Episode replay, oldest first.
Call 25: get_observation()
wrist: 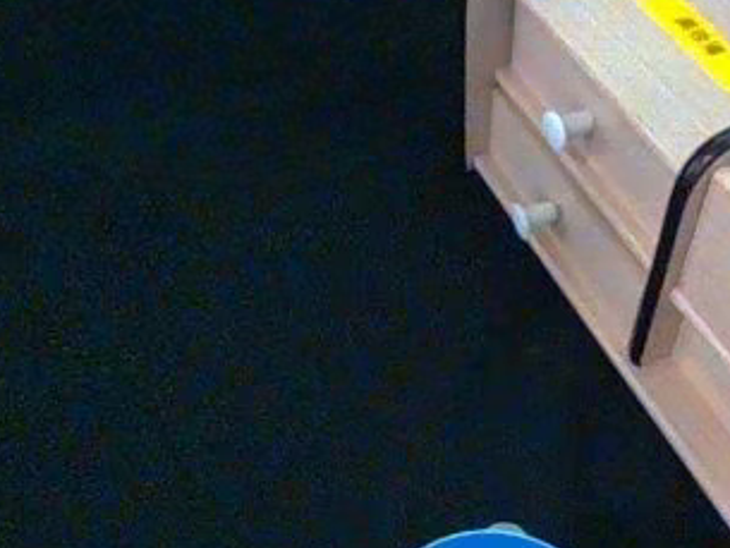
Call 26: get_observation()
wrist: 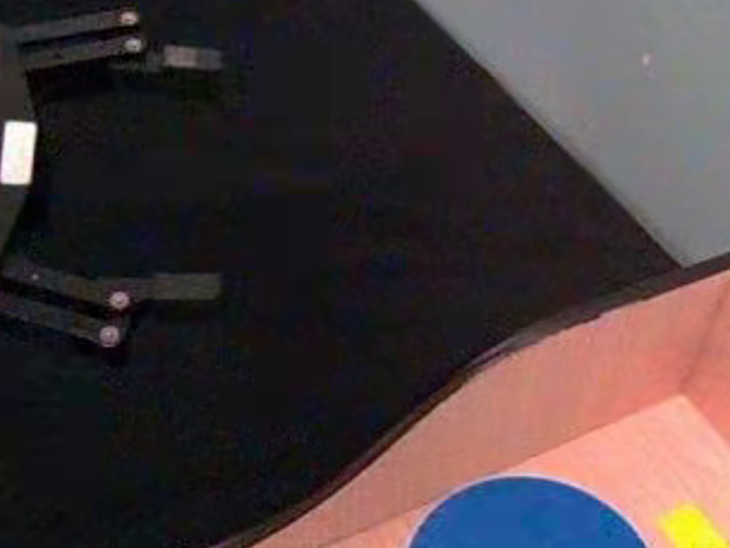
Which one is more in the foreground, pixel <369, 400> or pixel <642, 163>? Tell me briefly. Pixel <369, 400>.
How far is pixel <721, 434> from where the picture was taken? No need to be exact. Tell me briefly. Roughly 274mm from the viewpoint.
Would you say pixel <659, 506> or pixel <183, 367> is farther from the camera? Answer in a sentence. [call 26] I'd go with pixel <183, 367>.
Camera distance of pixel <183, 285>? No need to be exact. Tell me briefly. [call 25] Looks like 329mm.
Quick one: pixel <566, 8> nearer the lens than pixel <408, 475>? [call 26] no
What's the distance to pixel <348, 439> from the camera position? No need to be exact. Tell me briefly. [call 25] Approximately 287mm.
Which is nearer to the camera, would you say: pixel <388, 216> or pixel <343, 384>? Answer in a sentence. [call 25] Pixel <343, 384> is in front.
